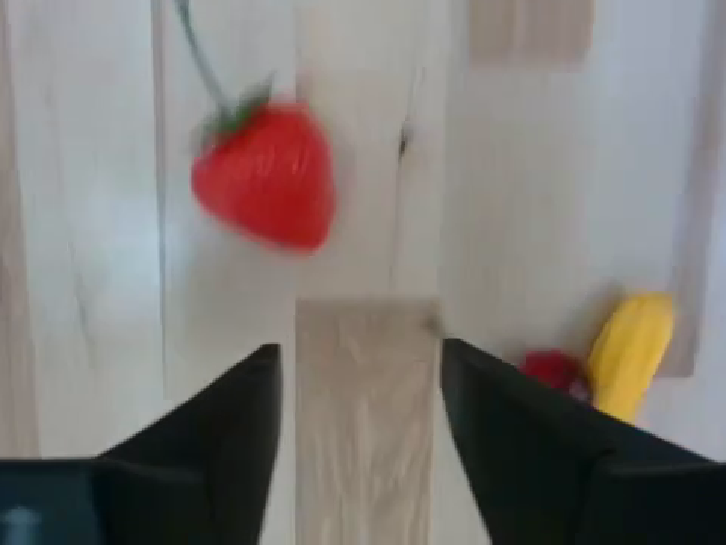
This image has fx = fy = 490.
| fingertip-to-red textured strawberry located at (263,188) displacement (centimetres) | 2.3 left, 3.3 up and 3.3 forward |
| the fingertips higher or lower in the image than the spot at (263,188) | lower |
